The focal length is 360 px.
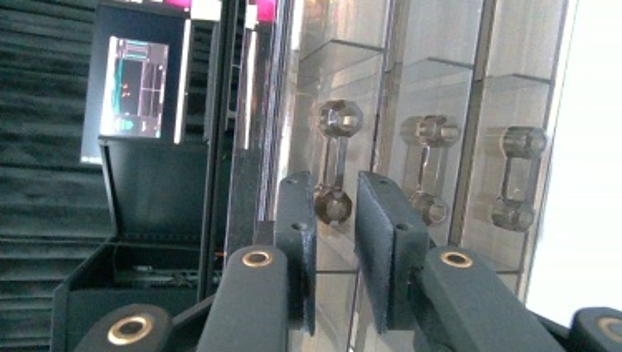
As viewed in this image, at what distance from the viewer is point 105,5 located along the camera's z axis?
1333 millimetres

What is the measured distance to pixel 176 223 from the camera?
54.34 inches

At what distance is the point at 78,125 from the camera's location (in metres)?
1.571

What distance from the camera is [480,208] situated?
12.9cm

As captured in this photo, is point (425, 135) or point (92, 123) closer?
point (425, 135)

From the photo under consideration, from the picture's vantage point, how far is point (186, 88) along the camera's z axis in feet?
4.699

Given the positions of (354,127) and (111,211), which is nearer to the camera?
(354,127)

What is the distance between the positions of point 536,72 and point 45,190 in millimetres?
1916

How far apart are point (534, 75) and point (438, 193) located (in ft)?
0.220

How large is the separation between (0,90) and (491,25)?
1963 millimetres

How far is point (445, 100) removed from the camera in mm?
110

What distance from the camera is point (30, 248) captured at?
5.157ft

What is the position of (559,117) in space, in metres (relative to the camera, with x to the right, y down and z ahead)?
(0.091, -0.022, 0.134)

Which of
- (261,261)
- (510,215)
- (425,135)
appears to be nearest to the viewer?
(261,261)

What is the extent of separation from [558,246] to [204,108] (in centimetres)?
155.8

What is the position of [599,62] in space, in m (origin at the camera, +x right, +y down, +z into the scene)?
(0.097, -0.038, 0.122)

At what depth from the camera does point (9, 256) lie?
155.5 centimetres
